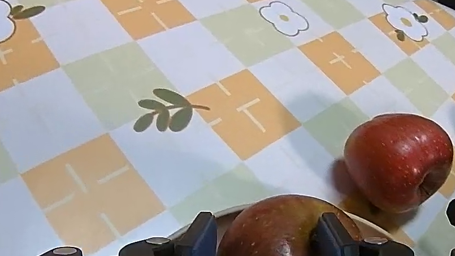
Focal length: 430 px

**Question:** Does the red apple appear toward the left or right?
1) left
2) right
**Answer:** 2

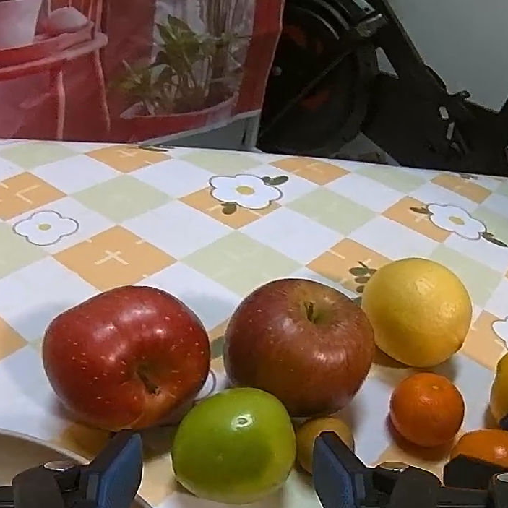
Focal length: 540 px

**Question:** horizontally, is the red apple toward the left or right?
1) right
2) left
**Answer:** 2

